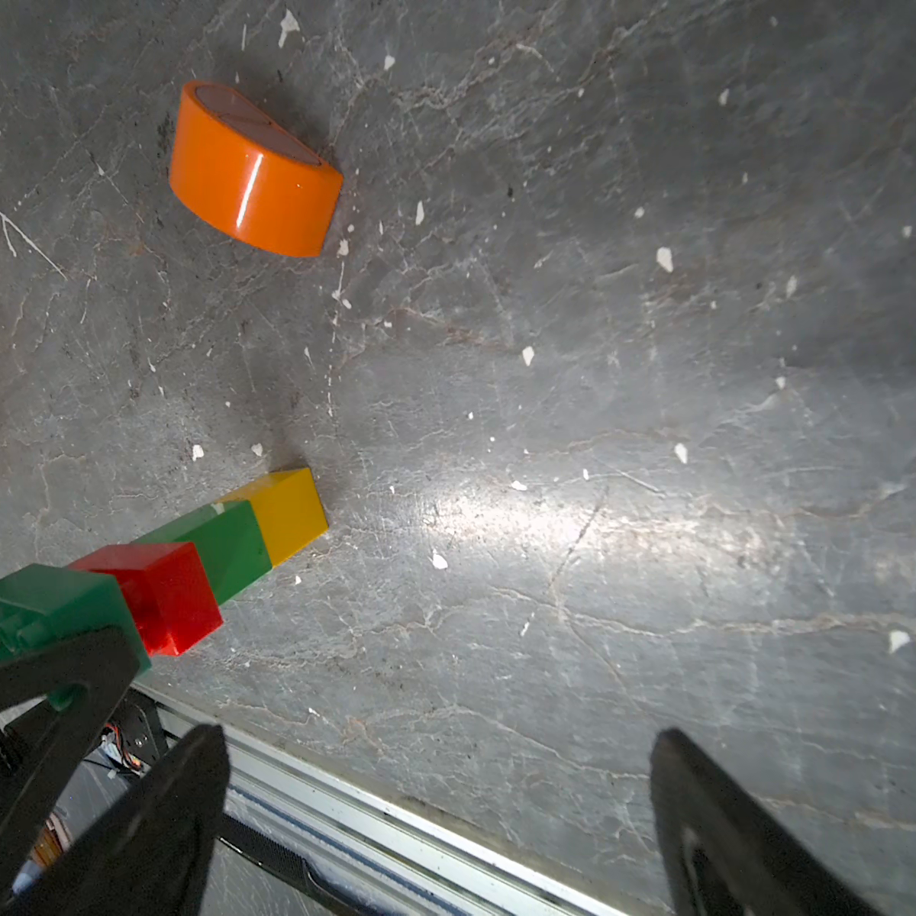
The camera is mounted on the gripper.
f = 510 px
Quick check: fingertips to the yellow brick at x=280, y=494, along the approach axis, how far?
Options: 14.4 cm | 6.7 cm
14.4 cm
Say whether the arm needs to shift left or right to align with the yellow brick at x=280, y=494.
Options: left | right
left
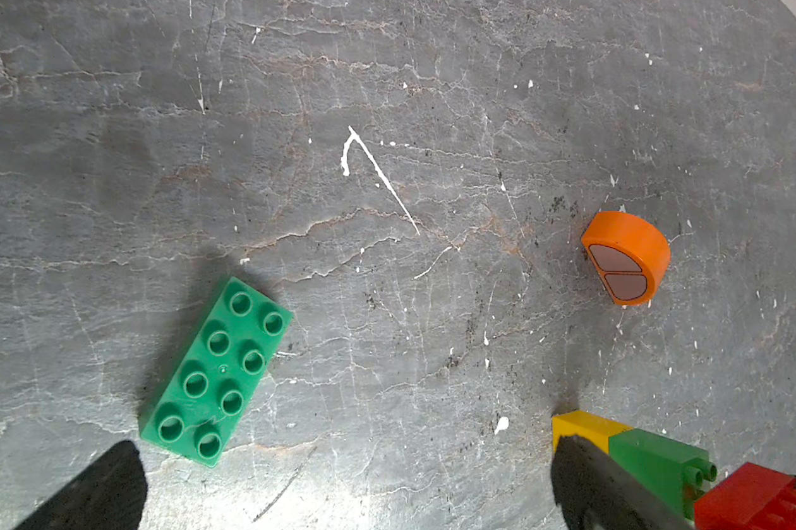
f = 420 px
Quick check: fingertips to the orange cap at x=625, y=243, along the approach axis, how far?
Options: 29.3 cm | 19.9 cm
19.9 cm
Say whether the arm needs to shift left or right to align with the small green brick at x=191, y=420.
Options: right | left
left
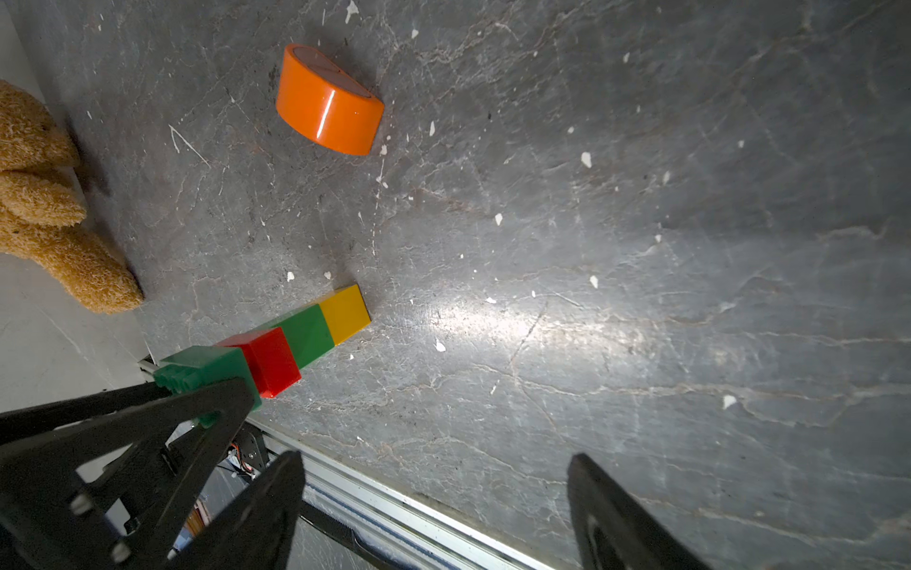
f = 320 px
Quick check: fingertips to the yellow brick at x=343, y=305, along the approach axis, how far?
Options: 4.6 cm | 8.2 cm | 14.5 cm | 25.6 cm
14.5 cm
Say whether the arm needs to shift left or right to align with the yellow brick at x=343, y=305.
Options: left | right
left
